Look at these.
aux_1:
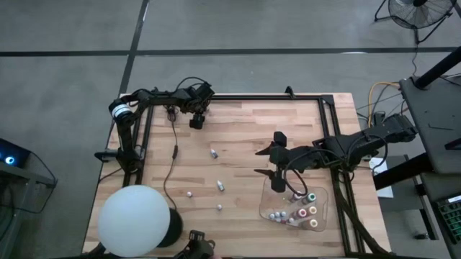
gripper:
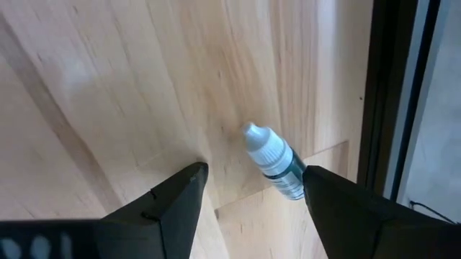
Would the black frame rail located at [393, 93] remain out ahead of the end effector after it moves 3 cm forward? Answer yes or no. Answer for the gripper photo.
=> no
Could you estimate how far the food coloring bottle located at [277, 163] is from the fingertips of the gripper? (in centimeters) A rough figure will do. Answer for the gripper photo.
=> 2 cm
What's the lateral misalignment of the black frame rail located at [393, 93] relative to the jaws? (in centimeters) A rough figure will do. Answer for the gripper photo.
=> right 7 cm
